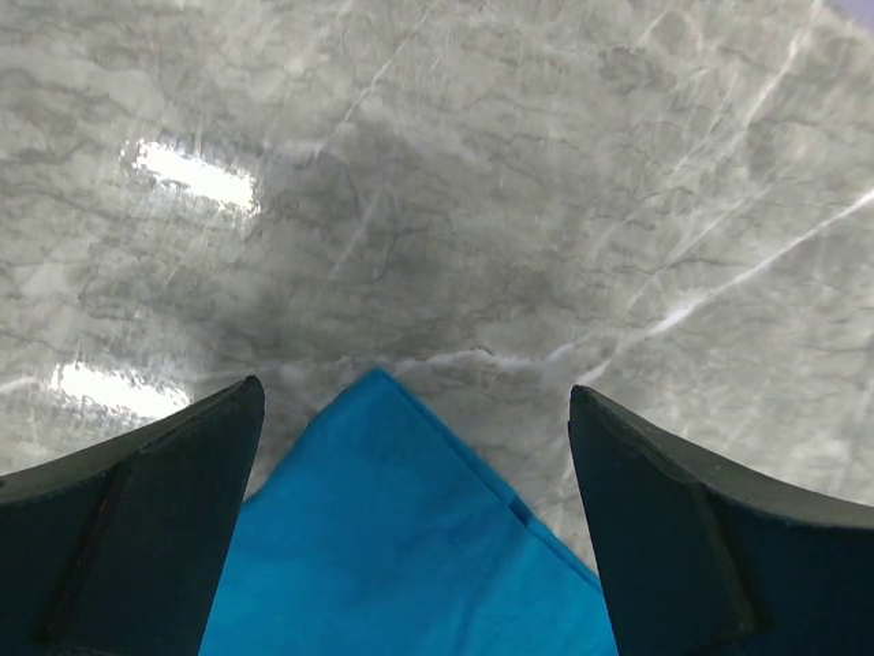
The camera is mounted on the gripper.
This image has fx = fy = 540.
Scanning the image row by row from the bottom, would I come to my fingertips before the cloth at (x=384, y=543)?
Nope.

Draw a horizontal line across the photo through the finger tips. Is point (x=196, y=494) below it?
Yep.

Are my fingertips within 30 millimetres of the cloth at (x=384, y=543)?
Nope.

